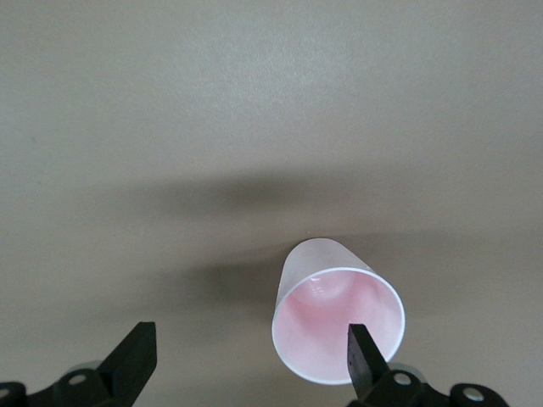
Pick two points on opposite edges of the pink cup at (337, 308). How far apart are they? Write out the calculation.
Physical size ≈ 7.5 cm
Endpoints: (290, 368), (370, 268)
Apparent size = √((370 - 290)² + (368 - 268)²) = 128 px
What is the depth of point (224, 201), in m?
0.245
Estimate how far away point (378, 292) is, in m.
0.215
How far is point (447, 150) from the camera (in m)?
0.242
